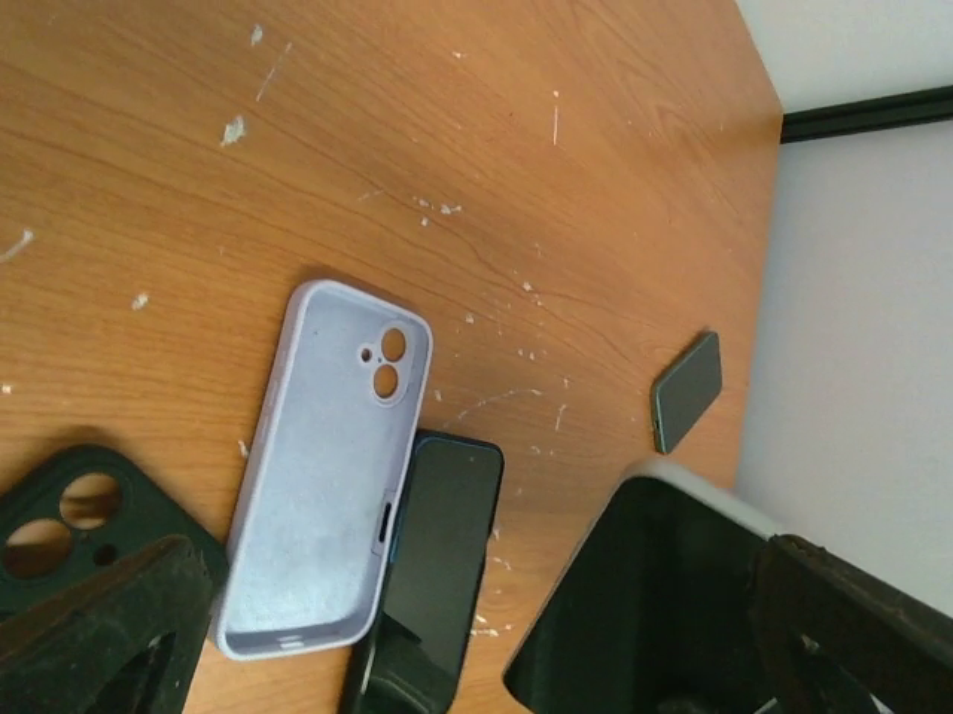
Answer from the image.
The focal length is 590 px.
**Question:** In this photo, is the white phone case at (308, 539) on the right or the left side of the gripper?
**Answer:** Left.

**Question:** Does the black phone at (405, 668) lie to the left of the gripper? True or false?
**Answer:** True.

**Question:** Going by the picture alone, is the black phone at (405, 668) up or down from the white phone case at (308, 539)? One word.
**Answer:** Down.

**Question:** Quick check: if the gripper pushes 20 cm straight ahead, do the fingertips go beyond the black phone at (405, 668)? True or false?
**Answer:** True.

